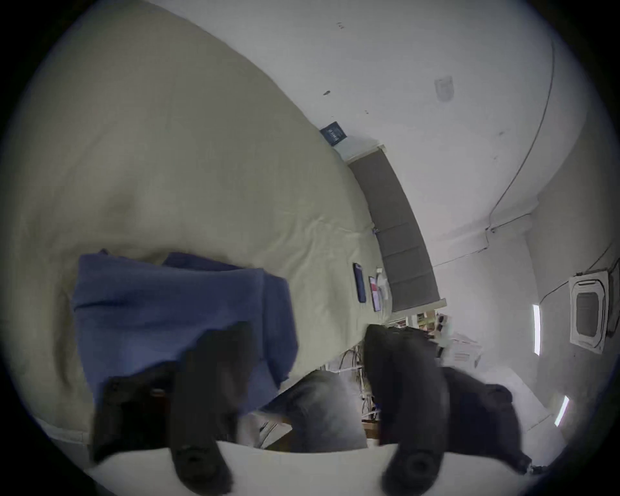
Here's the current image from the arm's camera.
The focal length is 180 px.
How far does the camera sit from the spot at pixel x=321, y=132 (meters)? Looks like 1.112 m.
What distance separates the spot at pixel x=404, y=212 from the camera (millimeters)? Looks like 1032 mm.
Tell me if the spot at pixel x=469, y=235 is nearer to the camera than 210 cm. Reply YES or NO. NO
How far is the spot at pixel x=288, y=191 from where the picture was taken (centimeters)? 42.8 cm, roughly.
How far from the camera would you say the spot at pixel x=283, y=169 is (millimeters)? The camera is 437 mm from the spot at pixel x=283, y=169.
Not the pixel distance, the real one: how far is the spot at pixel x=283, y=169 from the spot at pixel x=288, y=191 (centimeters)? Around 6.7 cm.
